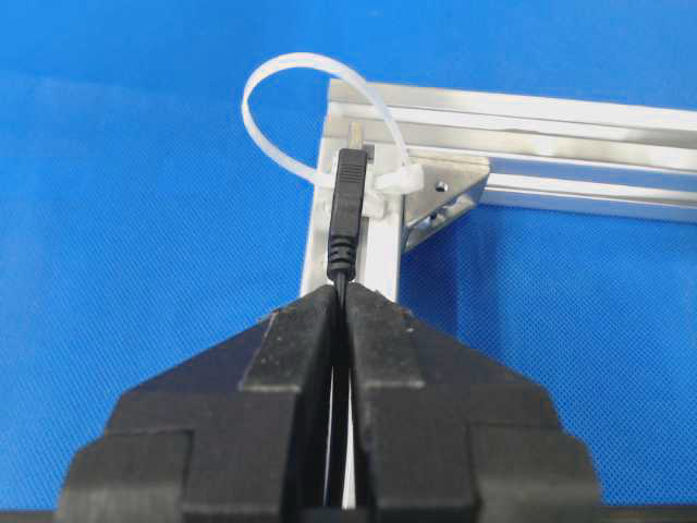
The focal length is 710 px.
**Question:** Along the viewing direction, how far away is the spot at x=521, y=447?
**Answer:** 7.9 cm

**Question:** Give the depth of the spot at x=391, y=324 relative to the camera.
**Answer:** 11.8 cm

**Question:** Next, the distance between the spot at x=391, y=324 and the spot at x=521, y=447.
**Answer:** 4.2 cm

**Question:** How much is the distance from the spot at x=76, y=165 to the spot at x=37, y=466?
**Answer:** 10.9 cm

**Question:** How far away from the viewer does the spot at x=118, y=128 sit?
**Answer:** 26.7 cm

